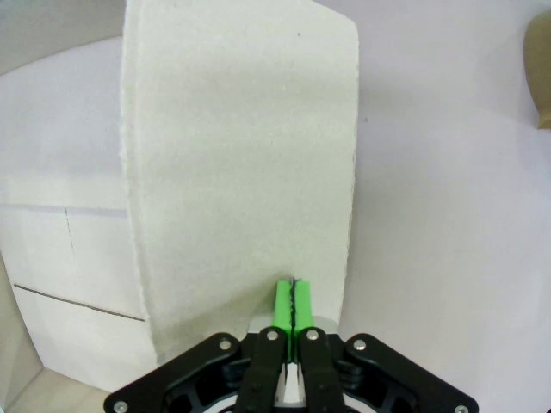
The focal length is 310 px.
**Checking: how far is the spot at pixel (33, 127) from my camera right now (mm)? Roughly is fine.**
206

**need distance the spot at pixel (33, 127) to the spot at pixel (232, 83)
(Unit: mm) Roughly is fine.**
213

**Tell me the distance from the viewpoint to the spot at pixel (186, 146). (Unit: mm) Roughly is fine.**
104

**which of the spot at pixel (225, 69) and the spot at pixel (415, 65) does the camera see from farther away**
spot at pixel (415, 65)

